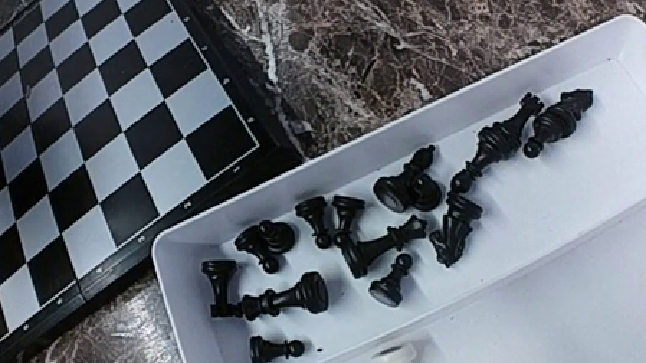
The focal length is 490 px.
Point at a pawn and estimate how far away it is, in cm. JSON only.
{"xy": [265, 352], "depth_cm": 21.4}
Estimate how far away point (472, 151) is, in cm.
23.6
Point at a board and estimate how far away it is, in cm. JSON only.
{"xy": [111, 123], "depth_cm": 27.6}
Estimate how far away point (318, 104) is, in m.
0.27
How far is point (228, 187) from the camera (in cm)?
24.4
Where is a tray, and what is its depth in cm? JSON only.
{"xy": [629, 356], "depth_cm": 18.7}
